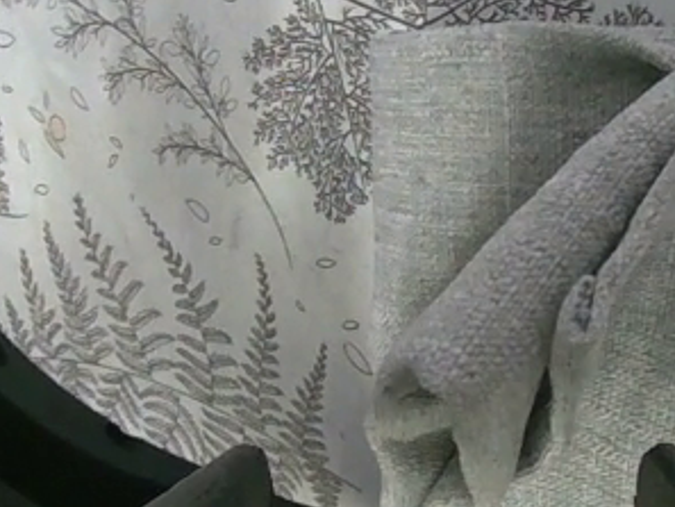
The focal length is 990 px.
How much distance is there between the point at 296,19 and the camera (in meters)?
0.224

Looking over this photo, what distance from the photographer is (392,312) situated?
196 mm

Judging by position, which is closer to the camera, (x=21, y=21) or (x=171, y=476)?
(x=171, y=476)

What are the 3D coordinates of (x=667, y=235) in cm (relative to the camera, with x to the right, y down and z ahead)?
(5.1, -0.3, 14.7)

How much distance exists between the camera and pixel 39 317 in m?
0.318

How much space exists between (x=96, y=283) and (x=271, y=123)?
0.089 metres

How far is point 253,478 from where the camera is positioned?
5.26 inches

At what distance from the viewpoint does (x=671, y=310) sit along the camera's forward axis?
0.516 ft

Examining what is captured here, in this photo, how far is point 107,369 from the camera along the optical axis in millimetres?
300

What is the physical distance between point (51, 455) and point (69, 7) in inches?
5.25

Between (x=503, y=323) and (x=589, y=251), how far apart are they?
17 mm

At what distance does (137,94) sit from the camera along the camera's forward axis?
0.265m

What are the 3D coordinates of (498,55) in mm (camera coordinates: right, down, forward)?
(27, -32, 161)

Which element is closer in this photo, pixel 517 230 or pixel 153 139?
pixel 517 230

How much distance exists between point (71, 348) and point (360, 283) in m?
0.122

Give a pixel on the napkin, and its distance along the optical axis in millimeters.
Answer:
[621, 242], 144 millimeters

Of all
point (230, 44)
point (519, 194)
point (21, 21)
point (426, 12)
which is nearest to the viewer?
point (519, 194)

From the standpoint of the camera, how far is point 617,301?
0.152 metres
